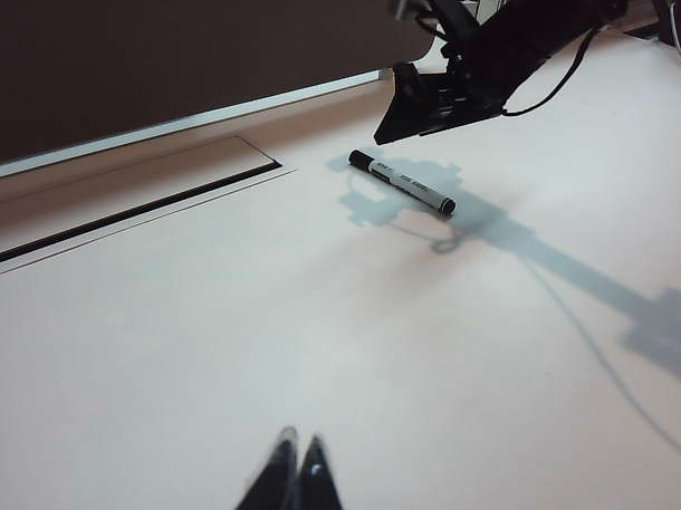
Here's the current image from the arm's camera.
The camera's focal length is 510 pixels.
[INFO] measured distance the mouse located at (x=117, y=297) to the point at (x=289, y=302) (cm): Mouse not visible
